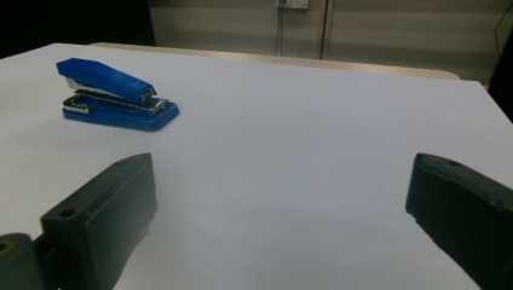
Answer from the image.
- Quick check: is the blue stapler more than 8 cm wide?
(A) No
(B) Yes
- A
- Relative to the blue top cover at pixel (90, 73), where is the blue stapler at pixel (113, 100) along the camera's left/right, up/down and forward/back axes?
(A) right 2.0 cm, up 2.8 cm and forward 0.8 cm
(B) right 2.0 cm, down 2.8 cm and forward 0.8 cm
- B
